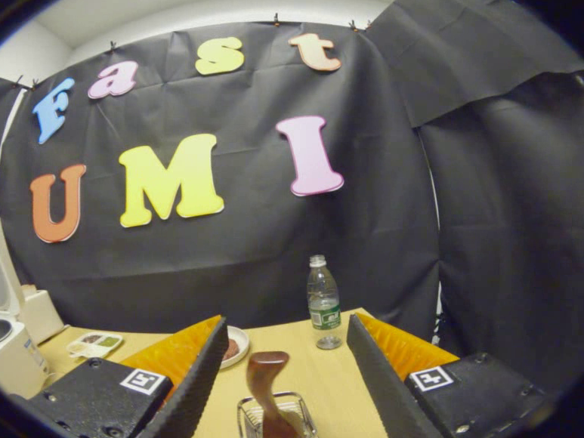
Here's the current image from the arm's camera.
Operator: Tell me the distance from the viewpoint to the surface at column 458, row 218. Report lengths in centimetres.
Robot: 68.9 cm
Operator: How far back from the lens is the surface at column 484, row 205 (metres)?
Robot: 0.578 m
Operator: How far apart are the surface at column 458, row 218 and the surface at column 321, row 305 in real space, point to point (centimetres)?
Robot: 60.8 cm
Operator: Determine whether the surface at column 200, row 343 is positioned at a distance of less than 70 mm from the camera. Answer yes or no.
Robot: no
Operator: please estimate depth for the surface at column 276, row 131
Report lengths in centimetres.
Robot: 75.5 cm
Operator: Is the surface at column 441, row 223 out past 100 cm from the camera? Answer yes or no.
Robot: no
